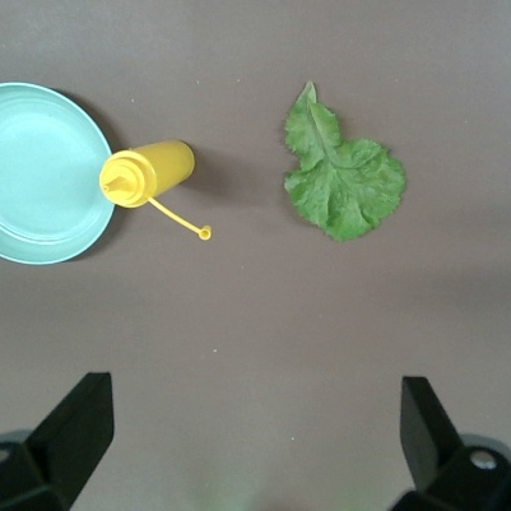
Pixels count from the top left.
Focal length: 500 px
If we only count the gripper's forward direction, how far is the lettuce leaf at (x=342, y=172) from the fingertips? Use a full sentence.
Depth-wise, along the approach, the lettuce leaf at (x=342, y=172) lies in front of the fingers by 37.4cm.

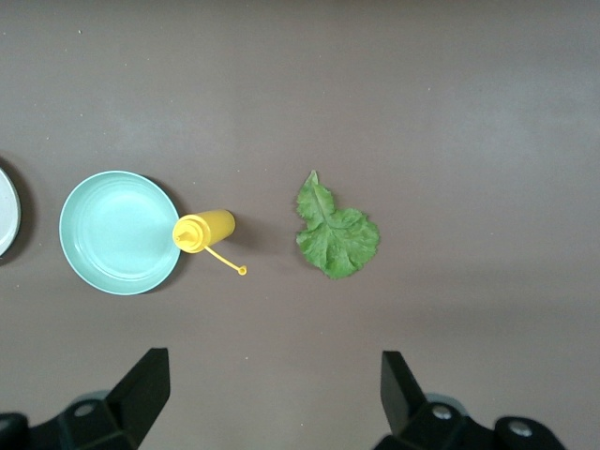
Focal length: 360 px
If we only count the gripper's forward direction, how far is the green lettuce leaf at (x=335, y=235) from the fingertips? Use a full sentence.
Depth-wise, along the approach, the green lettuce leaf at (x=335, y=235) lies in front of the fingers by 40.9cm.

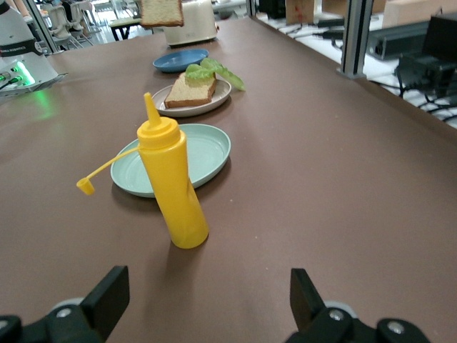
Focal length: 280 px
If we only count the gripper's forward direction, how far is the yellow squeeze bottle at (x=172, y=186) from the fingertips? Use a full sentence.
Depth-wise, along the approach, the yellow squeeze bottle at (x=172, y=186) lies in front of the fingers by 11.3cm.

